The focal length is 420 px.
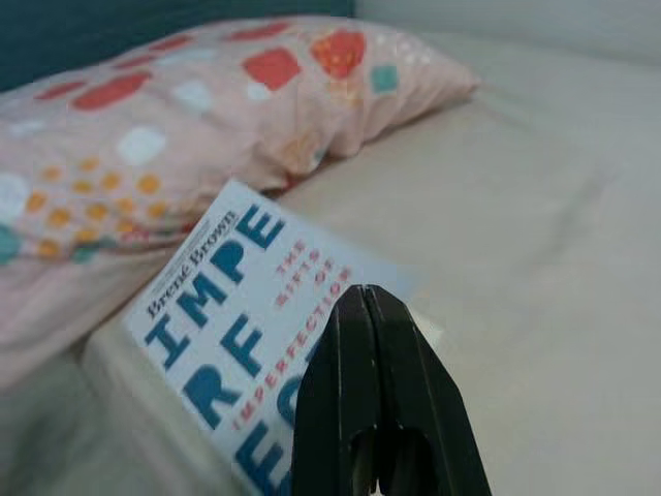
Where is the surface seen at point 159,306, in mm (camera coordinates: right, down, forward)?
(-132, 51, 316)

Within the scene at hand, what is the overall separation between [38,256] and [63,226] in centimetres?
2.7

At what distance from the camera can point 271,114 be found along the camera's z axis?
0.409 metres

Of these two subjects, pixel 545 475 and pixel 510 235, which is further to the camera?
pixel 510 235

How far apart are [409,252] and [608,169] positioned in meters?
0.257

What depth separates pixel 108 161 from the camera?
34.2 cm

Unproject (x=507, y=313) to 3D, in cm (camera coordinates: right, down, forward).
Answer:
(12.7, 5.4, 30.4)

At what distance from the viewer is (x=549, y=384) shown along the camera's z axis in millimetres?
259

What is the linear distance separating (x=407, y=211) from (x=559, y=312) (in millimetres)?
163

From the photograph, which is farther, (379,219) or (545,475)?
(379,219)

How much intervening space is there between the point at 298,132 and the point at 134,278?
21.1cm

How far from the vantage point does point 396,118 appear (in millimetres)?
521

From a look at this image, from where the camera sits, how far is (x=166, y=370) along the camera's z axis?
0.280m

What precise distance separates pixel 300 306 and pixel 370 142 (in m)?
0.313

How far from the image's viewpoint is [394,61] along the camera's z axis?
1.636 ft

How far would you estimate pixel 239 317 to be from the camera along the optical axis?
0.276m

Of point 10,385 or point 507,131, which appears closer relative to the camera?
point 10,385

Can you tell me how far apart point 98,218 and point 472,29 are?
0.839m

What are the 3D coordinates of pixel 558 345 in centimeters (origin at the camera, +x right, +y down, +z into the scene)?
(15.2, 7.2, 28.1)

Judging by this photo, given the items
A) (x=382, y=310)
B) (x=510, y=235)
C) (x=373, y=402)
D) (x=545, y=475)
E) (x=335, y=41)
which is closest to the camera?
(x=373, y=402)

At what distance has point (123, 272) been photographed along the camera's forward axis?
337 mm

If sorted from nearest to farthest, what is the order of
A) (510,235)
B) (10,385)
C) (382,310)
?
(382,310) < (10,385) < (510,235)

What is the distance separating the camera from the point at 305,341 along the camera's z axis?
0.809 feet
